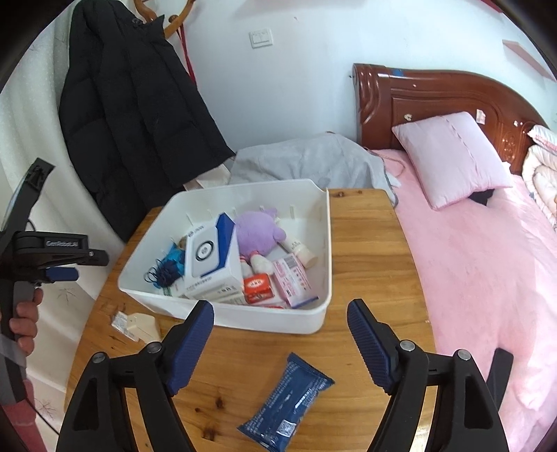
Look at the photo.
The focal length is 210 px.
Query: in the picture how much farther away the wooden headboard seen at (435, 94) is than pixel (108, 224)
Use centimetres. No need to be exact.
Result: 8 cm.
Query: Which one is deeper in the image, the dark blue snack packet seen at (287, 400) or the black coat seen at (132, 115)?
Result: The black coat.
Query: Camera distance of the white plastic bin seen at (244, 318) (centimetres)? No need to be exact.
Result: 23 cm.
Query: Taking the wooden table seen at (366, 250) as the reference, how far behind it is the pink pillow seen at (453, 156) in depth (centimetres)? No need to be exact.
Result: 14 cm.
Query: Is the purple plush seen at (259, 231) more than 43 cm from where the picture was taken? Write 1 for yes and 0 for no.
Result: 0
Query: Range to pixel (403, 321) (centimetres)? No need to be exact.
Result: 25 cm.
